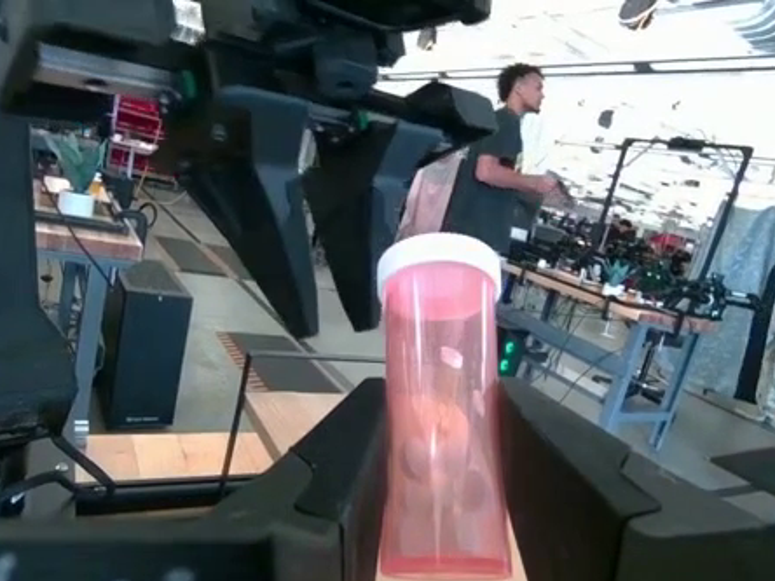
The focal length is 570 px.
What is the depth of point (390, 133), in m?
0.223
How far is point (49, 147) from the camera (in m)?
1.651
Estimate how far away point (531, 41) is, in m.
4.469
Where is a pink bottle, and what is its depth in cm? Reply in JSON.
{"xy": [440, 410], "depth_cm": 10.2}
